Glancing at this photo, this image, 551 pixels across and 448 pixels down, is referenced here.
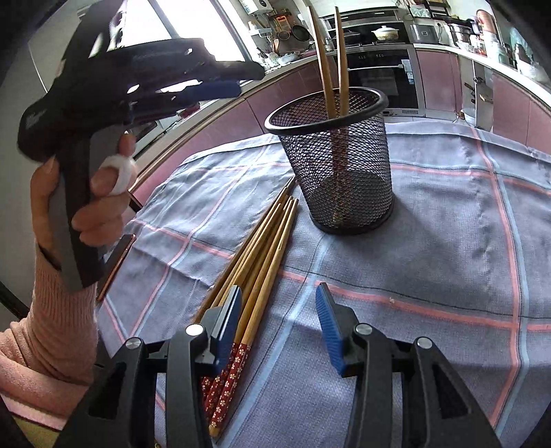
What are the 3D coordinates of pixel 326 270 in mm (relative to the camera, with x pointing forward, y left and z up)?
(153, -37, -23)

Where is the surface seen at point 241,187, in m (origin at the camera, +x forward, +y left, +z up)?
(0.285, 0.049, 0.071)

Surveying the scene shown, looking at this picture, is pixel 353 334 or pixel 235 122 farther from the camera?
pixel 235 122

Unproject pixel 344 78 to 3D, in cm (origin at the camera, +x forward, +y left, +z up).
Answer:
(12.6, -5.4, 12.8)

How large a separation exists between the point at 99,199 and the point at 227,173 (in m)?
0.255

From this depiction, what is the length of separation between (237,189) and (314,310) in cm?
20.7

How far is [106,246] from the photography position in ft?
0.411

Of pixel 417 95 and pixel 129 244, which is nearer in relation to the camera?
pixel 129 244

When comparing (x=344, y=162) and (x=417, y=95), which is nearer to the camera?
(x=344, y=162)

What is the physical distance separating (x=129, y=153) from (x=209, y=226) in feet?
0.491

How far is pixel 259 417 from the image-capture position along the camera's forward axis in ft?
0.330

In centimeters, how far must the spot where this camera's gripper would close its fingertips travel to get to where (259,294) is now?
3.4

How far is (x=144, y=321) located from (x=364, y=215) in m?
0.253

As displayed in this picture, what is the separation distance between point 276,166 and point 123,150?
0.678 ft

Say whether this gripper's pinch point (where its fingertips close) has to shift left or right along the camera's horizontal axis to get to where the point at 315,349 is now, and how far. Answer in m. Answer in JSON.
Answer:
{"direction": "right", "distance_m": 0.024}

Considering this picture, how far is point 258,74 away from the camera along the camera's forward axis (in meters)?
0.127

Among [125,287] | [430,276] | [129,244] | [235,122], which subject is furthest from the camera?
[235,122]

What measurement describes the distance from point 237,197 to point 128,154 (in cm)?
16.8

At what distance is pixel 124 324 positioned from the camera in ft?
0.687

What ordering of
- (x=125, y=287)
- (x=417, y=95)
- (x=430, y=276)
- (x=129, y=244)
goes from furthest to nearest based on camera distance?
(x=417, y=95), (x=129, y=244), (x=125, y=287), (x=430, y=276)

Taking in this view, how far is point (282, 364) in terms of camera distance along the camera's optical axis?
12.2 centimetres

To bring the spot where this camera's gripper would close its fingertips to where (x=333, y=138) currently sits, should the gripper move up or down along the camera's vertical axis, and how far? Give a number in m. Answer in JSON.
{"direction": "up", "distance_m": 0.093}

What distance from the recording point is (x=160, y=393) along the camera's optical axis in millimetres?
130

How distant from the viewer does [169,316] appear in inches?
7.40

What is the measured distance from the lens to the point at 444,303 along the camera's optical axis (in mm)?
98

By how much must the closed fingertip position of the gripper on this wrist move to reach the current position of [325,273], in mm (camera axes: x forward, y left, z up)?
(23, -35, 11)

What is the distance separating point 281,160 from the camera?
28.7 centimetres
